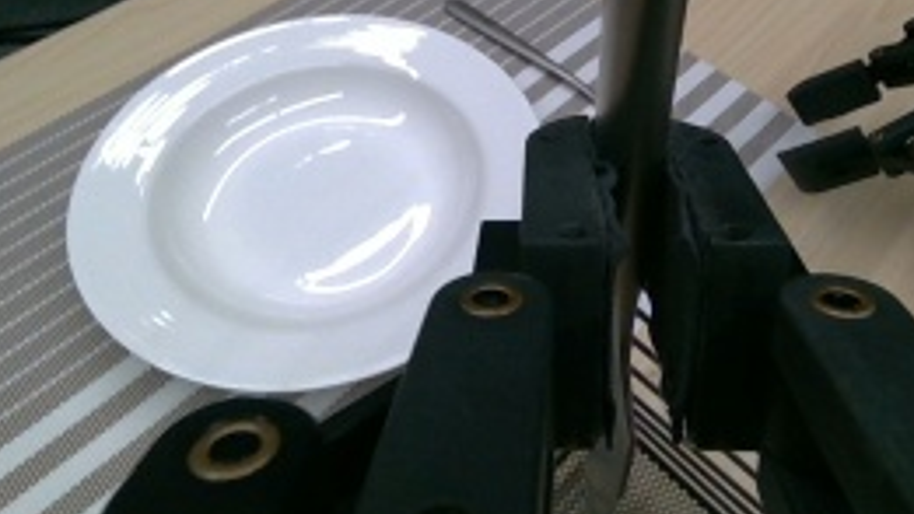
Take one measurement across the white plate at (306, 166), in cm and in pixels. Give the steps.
Real size ≈ 20.6 cm
Opposite edges: (161, 364), (422, 27)
Size in the image = √((422 - 161)² + (364 - 27)²) = 426 px
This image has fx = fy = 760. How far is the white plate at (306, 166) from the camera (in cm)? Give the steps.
Distance from the camera = focal length · real size / size in the image = 760 · 20.6 / 426 = 36.8 cm
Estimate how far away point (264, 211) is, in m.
0.363
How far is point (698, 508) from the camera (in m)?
0.297
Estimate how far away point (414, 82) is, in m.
0.399
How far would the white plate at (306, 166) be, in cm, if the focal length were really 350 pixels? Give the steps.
Distance from the camera = focal length · real size / size in the image = 350 · 20.6 / 426 = 16.9 cm
